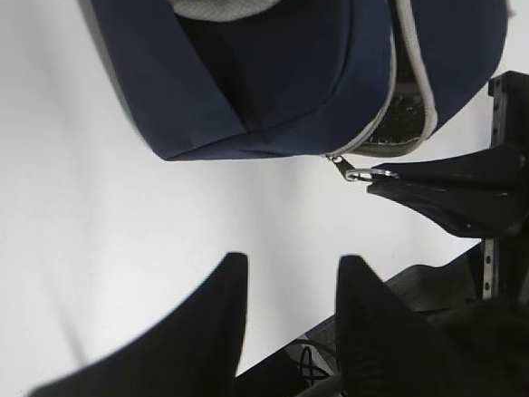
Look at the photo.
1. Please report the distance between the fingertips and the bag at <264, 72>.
120 millimeters
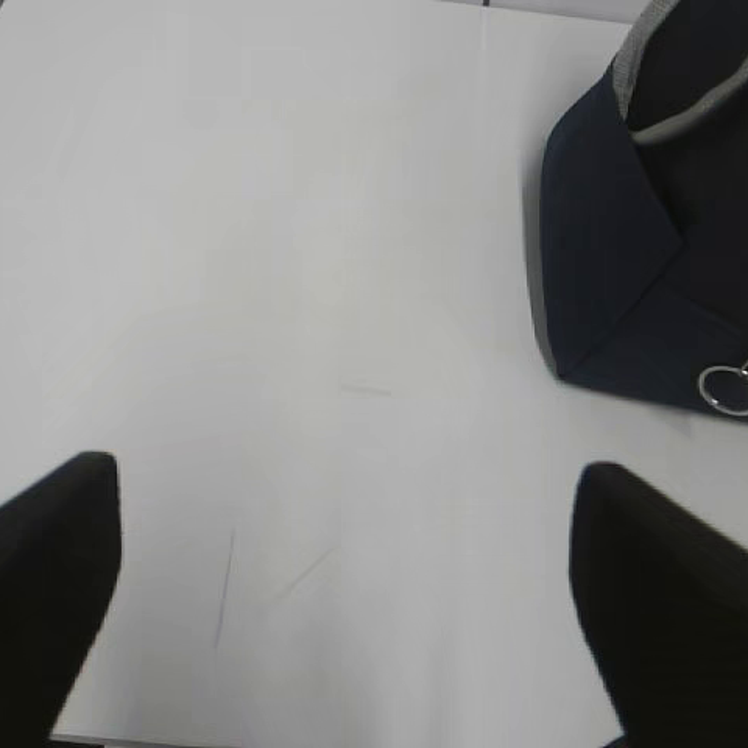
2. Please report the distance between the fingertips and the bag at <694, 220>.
270 millimeters
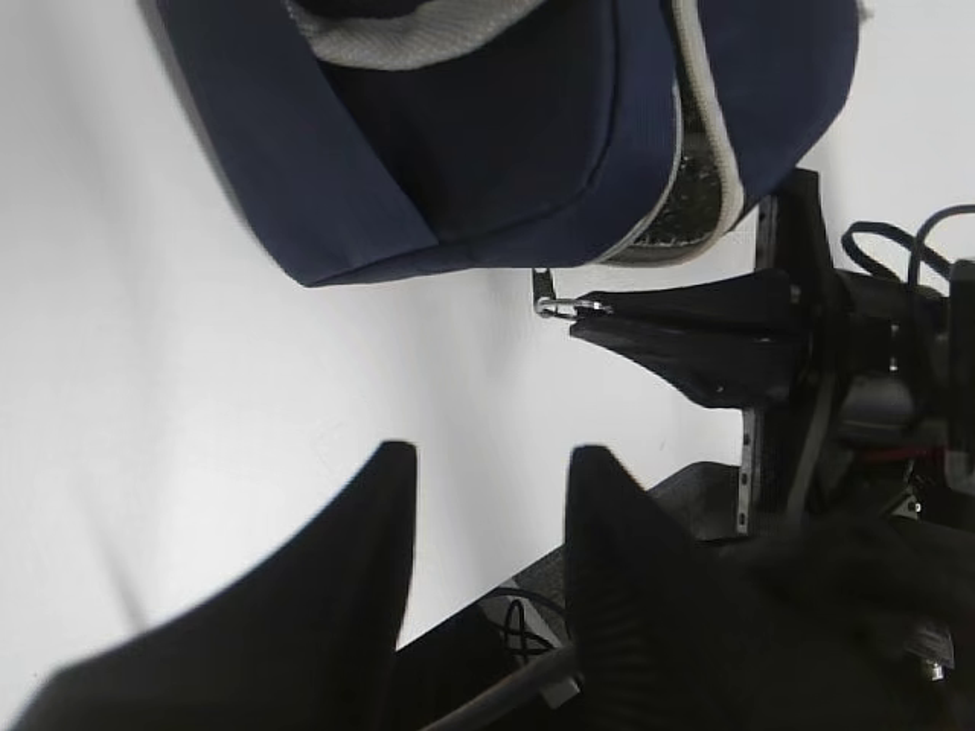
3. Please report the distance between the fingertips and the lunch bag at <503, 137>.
112 millimeters
